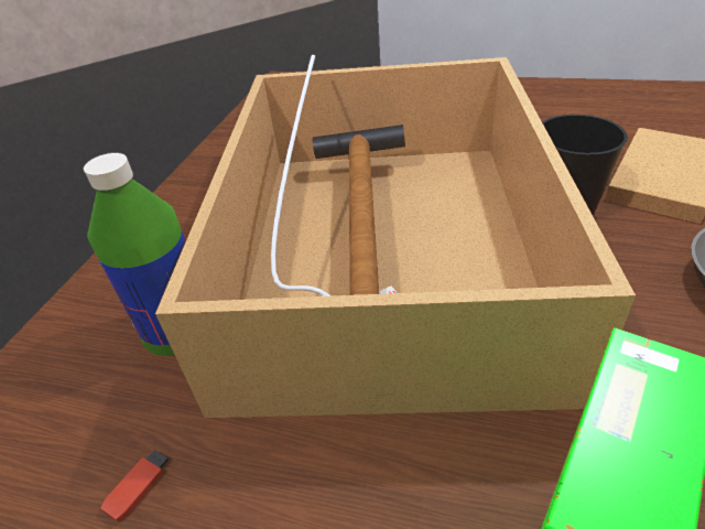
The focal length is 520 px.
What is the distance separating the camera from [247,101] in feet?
1.910

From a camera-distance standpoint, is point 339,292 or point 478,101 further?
point 478,101

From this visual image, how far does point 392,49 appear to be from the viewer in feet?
4.346

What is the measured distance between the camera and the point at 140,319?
0.440 m

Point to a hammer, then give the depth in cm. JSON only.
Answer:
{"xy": [360, 196], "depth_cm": 52.9}

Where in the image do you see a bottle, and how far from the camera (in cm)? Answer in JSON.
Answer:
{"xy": [133, 244], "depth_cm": 39.0}

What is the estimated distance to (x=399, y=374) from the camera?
37.4 cm

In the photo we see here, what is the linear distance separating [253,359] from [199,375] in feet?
0.151

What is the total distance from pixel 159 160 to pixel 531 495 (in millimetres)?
2114

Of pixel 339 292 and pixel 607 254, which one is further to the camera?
pixel 339 292

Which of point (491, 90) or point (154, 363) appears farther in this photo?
point (491, 90)

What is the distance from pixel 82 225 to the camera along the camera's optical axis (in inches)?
72.73

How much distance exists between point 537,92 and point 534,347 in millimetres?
591

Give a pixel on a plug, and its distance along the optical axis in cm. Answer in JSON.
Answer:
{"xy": [133, 486], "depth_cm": 37.1}

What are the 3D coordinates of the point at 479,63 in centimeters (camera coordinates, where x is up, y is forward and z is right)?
(23.5, 61.4, 14.9)

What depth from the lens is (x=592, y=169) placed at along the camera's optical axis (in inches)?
19.47

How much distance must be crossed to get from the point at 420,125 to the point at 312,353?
15.91 inches

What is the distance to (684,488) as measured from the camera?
18.1 centimetres

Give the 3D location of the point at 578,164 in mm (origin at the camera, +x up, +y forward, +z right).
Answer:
(94, 493, 213)

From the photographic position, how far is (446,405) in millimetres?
398
